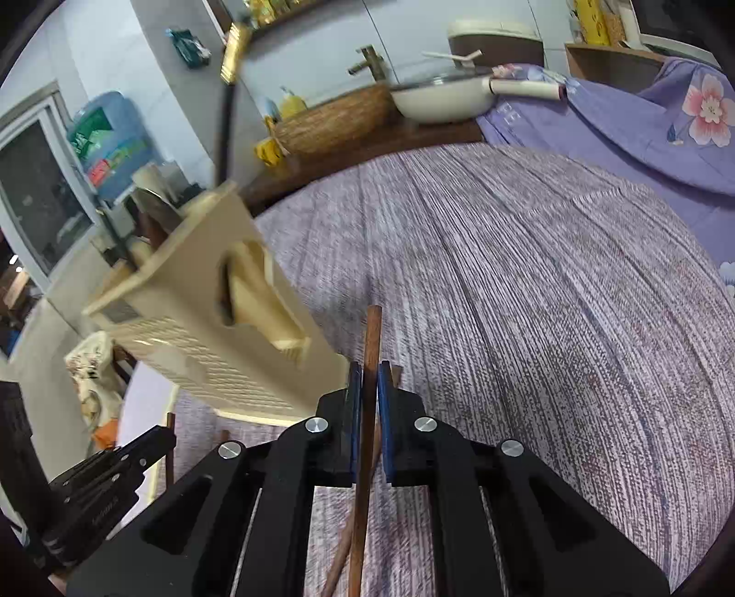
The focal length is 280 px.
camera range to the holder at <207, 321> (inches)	4.0
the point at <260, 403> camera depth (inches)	6.6
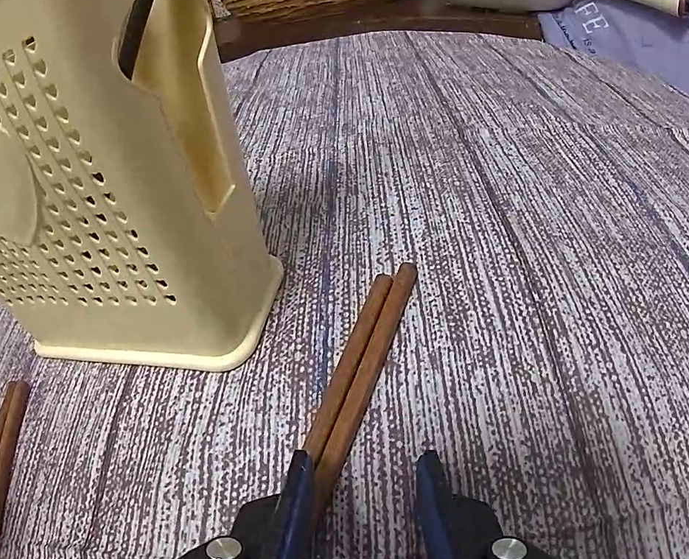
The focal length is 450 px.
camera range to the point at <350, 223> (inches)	8.6
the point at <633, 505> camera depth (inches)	3.9
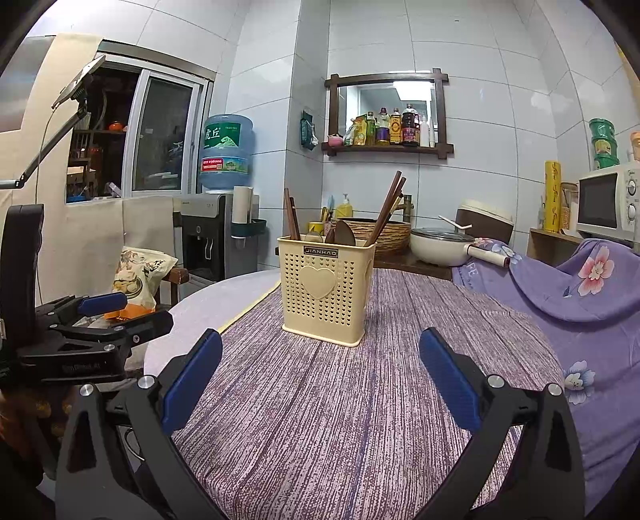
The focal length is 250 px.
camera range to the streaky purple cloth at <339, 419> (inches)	8.3
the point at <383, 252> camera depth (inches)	40.7
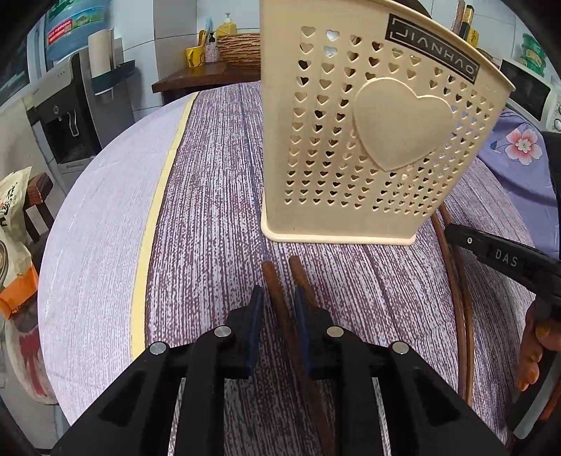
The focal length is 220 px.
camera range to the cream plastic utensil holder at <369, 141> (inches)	3.5
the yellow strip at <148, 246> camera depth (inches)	5.7
